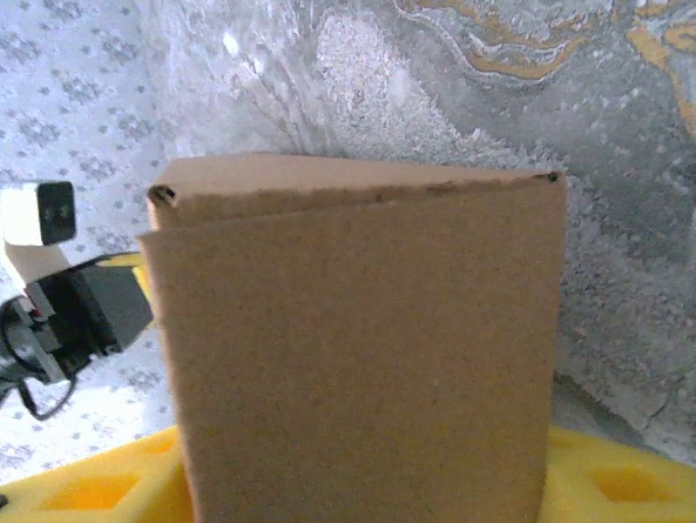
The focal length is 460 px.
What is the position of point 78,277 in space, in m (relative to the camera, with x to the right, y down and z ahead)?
(-0.179, 0.011, 0.304)

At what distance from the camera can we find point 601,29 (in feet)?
0.297

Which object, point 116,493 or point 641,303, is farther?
point 641,303

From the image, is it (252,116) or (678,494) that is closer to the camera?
(678,494)

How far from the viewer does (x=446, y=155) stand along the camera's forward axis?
0.455 ft

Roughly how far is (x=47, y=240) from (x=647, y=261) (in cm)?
33.8

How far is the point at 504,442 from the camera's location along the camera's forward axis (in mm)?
66

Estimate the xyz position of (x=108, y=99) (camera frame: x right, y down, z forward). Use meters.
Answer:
(-0.368, -0.249, 0.709)

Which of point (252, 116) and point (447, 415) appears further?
point (252, 116)

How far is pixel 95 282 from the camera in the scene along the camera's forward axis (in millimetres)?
300

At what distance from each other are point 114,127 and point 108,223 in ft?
0.490

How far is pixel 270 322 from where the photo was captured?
0.054 meters

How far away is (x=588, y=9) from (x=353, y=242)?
0.257 feet

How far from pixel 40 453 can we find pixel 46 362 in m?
0.538

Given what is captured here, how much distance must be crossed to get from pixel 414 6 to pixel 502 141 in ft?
0.177

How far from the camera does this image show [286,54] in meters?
0.229

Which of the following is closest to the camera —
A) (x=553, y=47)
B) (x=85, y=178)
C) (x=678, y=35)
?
(x=678, y=35)

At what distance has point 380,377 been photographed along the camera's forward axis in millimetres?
59

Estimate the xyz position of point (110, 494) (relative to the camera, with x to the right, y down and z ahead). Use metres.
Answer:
(-0.038, 0.037, 0.072)

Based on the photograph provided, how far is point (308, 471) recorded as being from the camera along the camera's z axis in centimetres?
6.0

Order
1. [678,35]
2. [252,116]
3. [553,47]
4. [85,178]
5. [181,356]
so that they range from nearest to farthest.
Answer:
[181,356] → [678,35] → [553,47] → [252,116] → [85,178]

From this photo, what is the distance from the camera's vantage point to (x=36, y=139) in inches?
26.42

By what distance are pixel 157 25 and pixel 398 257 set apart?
60.1 centimetres
